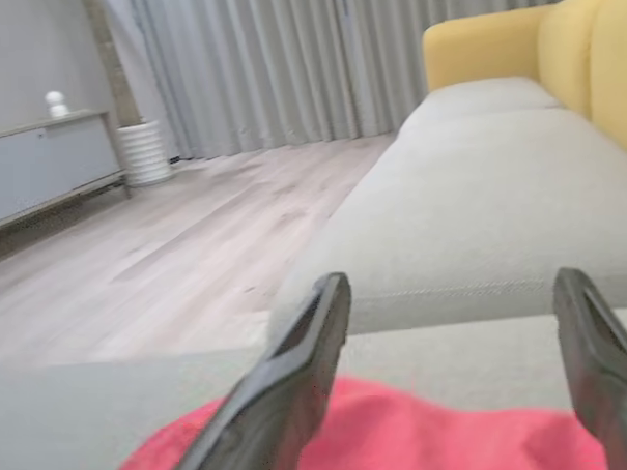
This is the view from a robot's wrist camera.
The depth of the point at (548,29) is 6.4 feet.
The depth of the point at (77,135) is 9.3 feet.
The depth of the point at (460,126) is 4.1 feet.
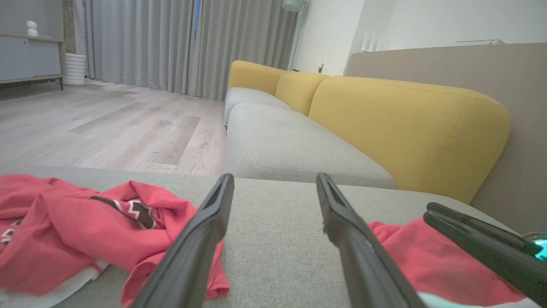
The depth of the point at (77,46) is 8.4 feet.
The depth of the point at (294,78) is 6.7 feet.
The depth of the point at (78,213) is 0.5 feet.
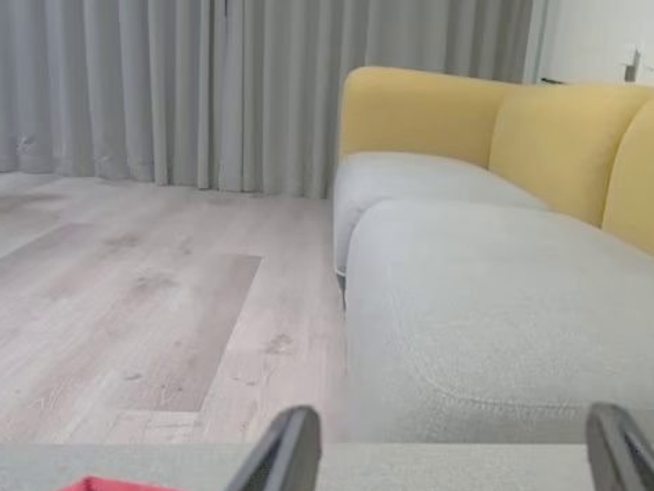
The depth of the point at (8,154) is 11.9 feet.
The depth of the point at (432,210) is 4.4 feet.
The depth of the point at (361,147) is 9.3 feet.
